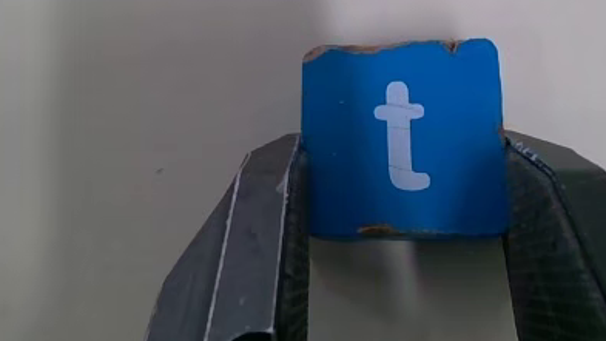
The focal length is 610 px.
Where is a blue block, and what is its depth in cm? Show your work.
Location: (401, 121)
Edge pixels: (306, 146), (502, 137)
Size in pixels = sqrt((502 - 306)^2 + (146 - 137)^2) = 196 px
Real size ≈ 3.1 cm
Distance = focal length * real size / size in pixels = 610 * 3.1 / 196 = 9.6 cm
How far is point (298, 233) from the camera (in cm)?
7.8
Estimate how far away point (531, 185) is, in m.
0.081
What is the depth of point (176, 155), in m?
0.107
